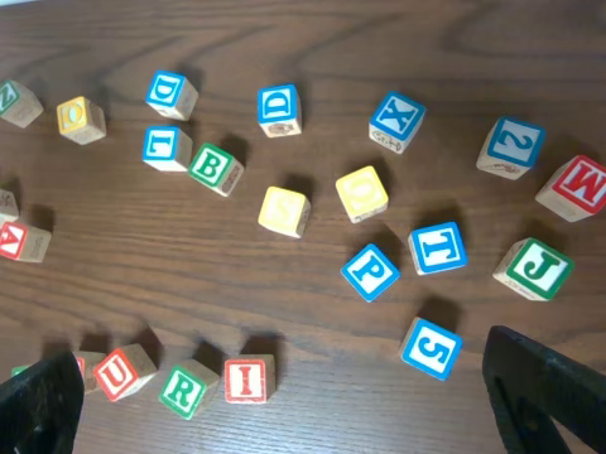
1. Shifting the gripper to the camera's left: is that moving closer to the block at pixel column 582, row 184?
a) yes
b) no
b
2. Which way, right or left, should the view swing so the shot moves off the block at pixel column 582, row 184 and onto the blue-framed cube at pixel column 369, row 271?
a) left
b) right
a
